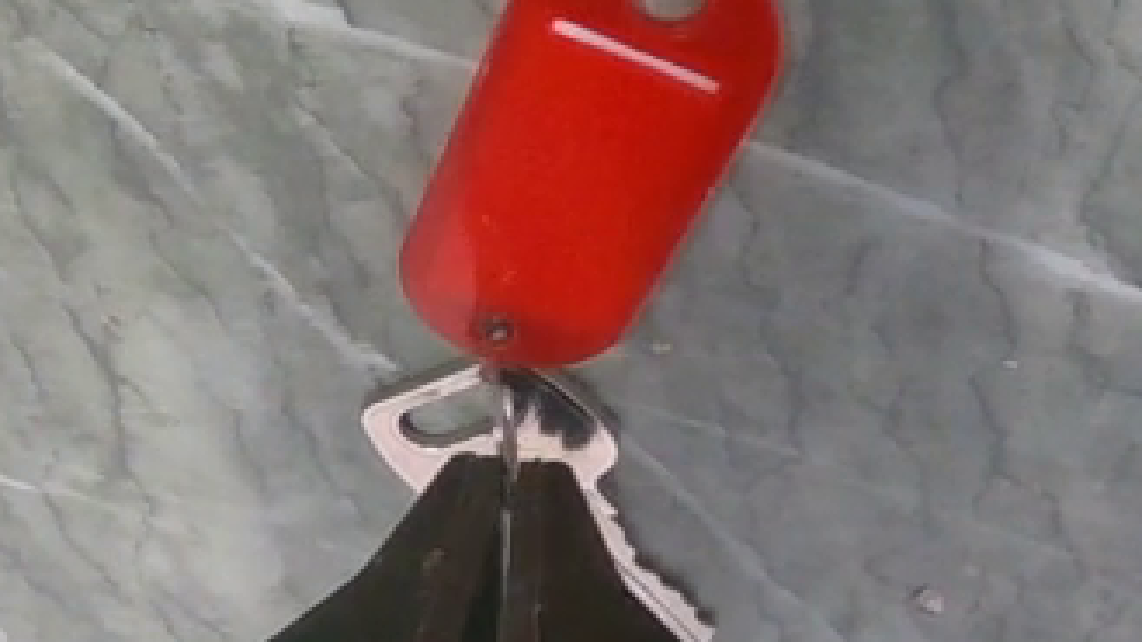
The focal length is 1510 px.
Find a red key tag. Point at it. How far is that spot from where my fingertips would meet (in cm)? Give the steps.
Where the fingertips would meet: pixel (503, 481), depth ≈ 14.9 cm
Red key tag: pixel (630, 57), depth ≈ 11.9 cm
Forward = object depth − fingertip depth = 11.9 − 14.9 = -3.0 cm
Right of the fingertips ≈ 1.1 cm
Down from the fingertips ≈ -3.7 cm
Distance = √(forward² + right² + down²) = √((-3.0)² + 1.1² + (-3.7)²) = 4.9 cm
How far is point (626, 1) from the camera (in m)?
0.12
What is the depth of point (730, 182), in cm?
13.1
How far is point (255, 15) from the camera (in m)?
0.12
